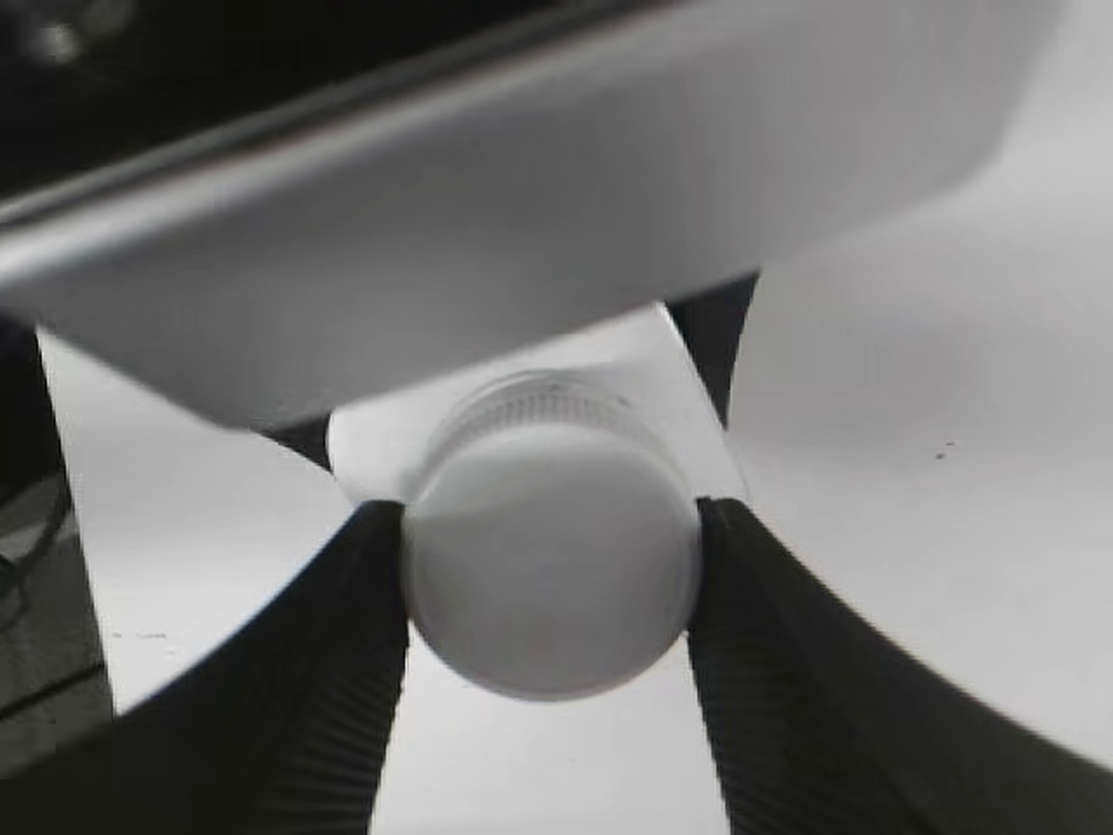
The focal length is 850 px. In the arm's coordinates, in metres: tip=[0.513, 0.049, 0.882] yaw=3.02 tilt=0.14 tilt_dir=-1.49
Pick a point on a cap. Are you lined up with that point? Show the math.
Cap: at (548, 566)
Going straight down, the gripper lands at: (552, 565)
Offset right in the image: about -0.001 m
Offset up in the image: about 0.006 m
Image right, in the arm's axes = (cos(yaw), sin(yaw)) = (cos(3.02), sin(3.02)) = (-0.993, 0.121)
Image up, in the arm's axes = (-sin(yaw), cos(yaw)) = (-0.121, -0.993)
Move = offset right * image right + offset up * image up = -0.001 * (-0.993, 0.121) + 0.006 * (-0.121, -0.993) = (0.000, -0.006) m
New position = tip + move = (0.513, 0.049) + (0.000, -0.006) = (0.513, 0.043) m
Distance to move = sqrt(0.000^2 + (-0.006)^2) = 0.006 m
Lined up (within 0.02 m)? 0.006 < 0.02, so yes
